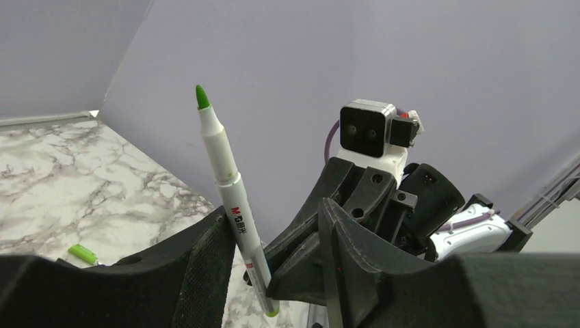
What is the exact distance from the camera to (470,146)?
2.311 ft

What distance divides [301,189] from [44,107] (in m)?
0.624

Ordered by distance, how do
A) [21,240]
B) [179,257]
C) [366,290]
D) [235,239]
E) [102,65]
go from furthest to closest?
[102,65] > [21,240] > [235,239] > [179,257] > [366,290]

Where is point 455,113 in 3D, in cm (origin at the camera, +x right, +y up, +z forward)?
(38.3, 12.8, 69.1)

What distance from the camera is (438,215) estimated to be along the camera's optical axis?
0.280 m

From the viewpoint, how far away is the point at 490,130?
689 millimetres

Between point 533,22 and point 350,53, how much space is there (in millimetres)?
385

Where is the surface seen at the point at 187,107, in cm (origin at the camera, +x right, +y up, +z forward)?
(-27.7, 15.9, 78.1)

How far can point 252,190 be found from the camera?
2.661ft

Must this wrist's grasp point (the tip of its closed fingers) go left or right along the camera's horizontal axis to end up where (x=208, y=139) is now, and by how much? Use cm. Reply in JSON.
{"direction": "left", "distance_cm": 2.0}

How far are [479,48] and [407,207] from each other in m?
0.616

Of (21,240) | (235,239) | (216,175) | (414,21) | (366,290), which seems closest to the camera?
(366,290)

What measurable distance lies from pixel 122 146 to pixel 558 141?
41.01 inches

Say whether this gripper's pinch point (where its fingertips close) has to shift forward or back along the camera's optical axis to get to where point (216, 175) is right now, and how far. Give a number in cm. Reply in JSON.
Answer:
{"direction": "back", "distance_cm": 4.4}

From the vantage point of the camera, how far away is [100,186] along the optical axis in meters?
0.586

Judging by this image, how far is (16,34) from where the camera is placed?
50.4 centimetres

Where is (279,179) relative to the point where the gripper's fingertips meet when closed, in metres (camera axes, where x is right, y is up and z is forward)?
(-0.028, -0.013, 0.644)

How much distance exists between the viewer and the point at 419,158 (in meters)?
0.728

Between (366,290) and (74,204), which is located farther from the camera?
(74,204)

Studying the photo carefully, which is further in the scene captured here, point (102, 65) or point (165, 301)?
point (102, 65)

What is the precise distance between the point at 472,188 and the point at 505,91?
0.236 metres

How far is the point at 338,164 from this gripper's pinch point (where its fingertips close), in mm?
99

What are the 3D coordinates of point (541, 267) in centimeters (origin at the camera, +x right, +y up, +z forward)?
(2.9, -1.1, 3.4)

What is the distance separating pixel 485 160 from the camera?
70.8cm

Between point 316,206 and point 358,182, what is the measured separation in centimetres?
4.6

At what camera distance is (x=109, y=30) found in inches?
26.39

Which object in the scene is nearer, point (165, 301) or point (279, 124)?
point (165, 301)
